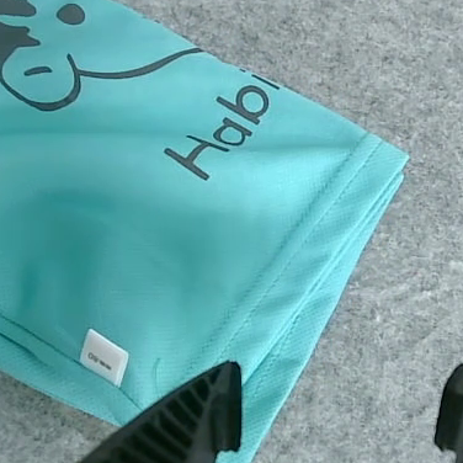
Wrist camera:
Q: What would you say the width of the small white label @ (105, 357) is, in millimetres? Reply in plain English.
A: Width-wise, the small white label @ (105, 357) comes in at 11 millimeters.
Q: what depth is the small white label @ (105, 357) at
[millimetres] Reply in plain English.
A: The camera's distance to the small white label @ (105, 357) comes out to 186 millimeters.
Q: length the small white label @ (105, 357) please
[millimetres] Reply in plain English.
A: The longest side of the small white label @ (105, 357) is approximately 16 millimeters.
